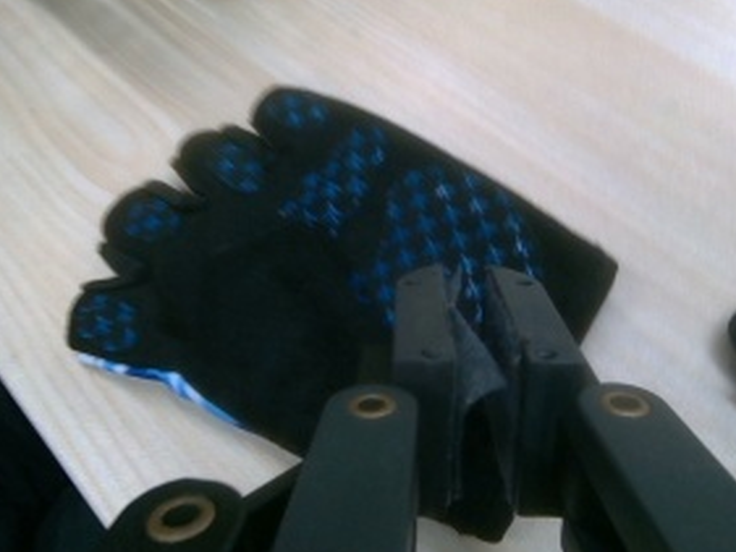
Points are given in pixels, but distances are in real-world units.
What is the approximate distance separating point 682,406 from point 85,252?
0.159 meters

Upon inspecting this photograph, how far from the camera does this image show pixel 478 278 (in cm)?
11.3

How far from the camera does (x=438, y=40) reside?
0.174 m

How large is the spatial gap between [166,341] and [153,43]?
4.34 inches

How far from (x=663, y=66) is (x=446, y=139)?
6.6 cm

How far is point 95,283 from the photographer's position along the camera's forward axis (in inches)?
6.03

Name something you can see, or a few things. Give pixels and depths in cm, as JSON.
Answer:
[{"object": "black glove", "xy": [302, 262], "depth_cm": 13.9}]

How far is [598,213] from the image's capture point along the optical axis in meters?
0.142

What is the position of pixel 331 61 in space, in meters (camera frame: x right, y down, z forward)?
(-0.011, -0.067, 0.178)

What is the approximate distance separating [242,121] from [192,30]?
1.79 inches

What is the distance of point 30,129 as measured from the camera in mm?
187

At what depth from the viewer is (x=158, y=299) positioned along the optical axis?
144 millimetres

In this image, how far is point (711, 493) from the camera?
52 mm

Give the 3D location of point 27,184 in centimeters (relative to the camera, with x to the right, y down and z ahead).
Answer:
(-10.2, -2.8, 17.8)

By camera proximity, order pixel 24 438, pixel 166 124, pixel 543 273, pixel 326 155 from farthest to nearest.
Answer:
pixel 24 438, pixel 166 124, pixel 326 155, pixel 543 273

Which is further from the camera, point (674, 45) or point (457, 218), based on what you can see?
point (674, 45)

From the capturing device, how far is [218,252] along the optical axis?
0.479 feet

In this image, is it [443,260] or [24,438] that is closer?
[443,260]
